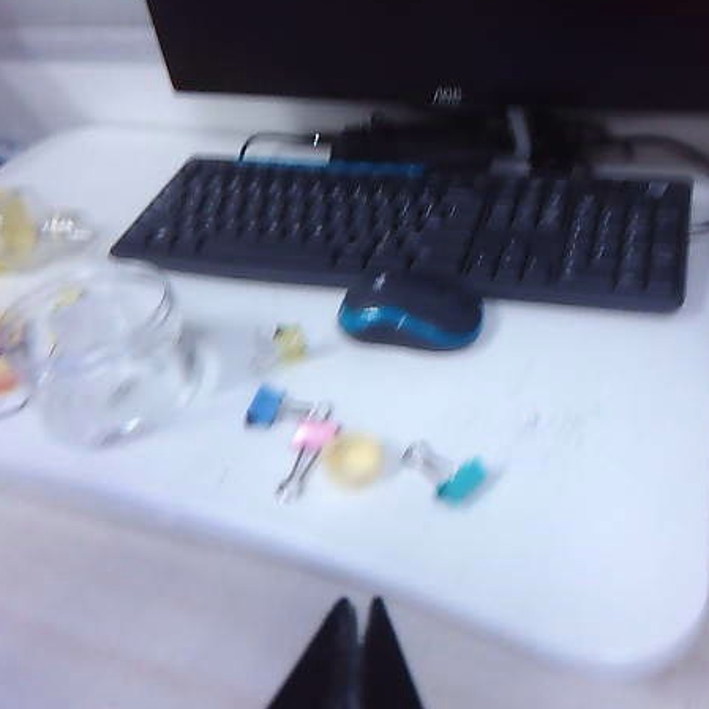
Query: fingertips to the mouse at [420, 311] under 60 centimetres?
(A) Yes
(B) No
Result: A
Query: left or right of the gripper, the pink clip at [313, 435]?
(A) left
(B) right
Result: A
Query: How much approach distance remains between the fingertips and the pink clip at [313, 435]?
(A) 25.5 centimetres
(B) 37.1 centimetres
(C) 17.5 centimetres
Result: A
